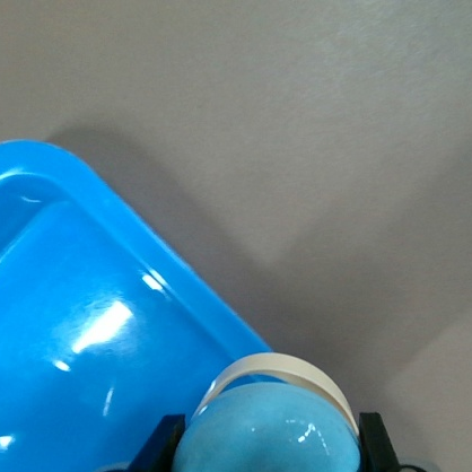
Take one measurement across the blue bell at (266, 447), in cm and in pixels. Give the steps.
Real span ~ 5.4 cm
Edge pixels: (177, 447), (359, 447)
Span in pixels = 359 - 177 = 182 px
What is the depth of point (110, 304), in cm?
21.6
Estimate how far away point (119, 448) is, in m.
0.230
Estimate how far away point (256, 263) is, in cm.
21.8
